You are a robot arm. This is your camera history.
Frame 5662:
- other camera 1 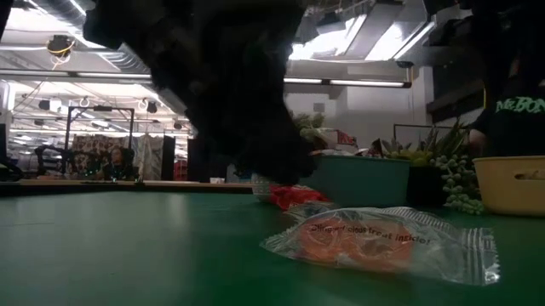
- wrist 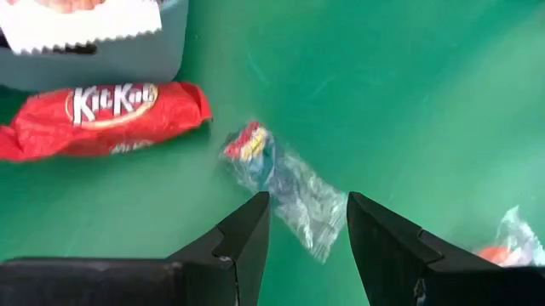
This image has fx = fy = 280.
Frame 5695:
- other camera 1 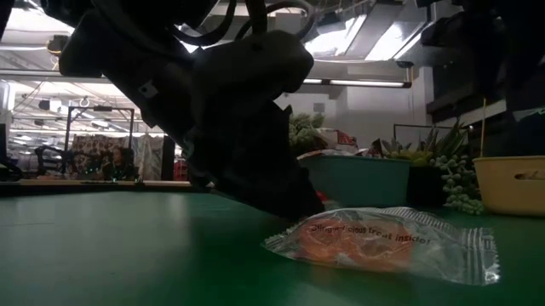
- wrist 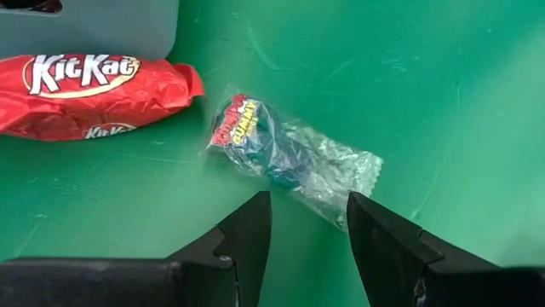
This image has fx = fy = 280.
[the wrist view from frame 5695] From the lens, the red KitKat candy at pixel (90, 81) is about 9 cm away.
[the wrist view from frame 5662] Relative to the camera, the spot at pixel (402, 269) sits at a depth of 6 cm.
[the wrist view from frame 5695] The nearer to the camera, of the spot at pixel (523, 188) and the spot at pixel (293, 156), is the spot at pixel (293, 156).
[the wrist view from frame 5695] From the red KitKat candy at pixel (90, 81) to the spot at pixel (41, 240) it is 6 cm.
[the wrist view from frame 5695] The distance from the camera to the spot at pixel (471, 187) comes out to 13 cm.
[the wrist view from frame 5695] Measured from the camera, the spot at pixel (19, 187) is 10 cm away.
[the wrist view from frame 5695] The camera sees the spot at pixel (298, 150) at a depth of 12 cm.
